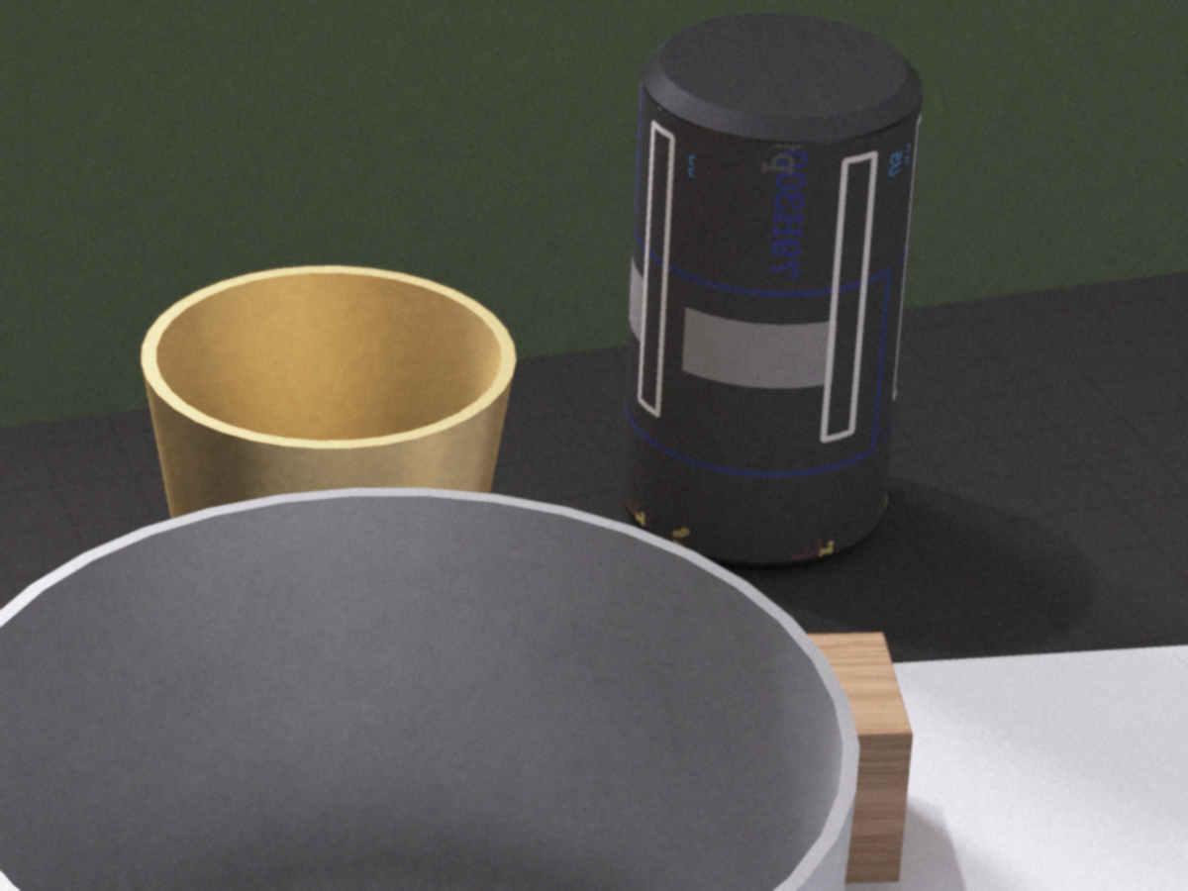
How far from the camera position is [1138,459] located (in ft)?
3.256

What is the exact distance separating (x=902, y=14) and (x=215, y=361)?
0.486m

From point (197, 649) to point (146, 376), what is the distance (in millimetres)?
79

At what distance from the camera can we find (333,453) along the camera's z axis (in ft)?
2.664

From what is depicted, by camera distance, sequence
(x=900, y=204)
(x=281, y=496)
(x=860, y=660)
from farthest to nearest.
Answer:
1. (x=900, y=204)
2. (x=860, y=660)
3. (x=281, y=496)

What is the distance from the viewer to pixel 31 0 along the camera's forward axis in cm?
119.6

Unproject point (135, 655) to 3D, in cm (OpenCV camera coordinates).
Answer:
(-9.2, 4.2, 77.3)

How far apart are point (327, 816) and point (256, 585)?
0.061 meters

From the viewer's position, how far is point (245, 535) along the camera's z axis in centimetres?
77.6

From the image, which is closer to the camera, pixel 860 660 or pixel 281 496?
pixel 281 496

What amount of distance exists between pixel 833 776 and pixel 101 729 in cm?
15.3

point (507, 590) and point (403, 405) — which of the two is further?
point (403, 405)

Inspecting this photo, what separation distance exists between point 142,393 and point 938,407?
35.9cm

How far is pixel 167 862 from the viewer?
802mm

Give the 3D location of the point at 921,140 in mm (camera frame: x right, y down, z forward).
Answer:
(113, -105, 1330)

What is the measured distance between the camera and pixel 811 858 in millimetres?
679

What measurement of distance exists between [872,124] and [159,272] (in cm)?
42.9

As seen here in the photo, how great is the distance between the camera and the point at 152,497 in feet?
3.144

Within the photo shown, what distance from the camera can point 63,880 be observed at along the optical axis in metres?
0.779

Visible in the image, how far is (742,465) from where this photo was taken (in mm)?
920

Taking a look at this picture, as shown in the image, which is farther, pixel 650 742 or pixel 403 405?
pixel 403 405

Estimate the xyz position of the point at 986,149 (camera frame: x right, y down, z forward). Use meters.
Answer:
(0.136, -0.103, 1.341)

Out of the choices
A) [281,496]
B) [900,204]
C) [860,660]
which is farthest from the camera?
[900,204]
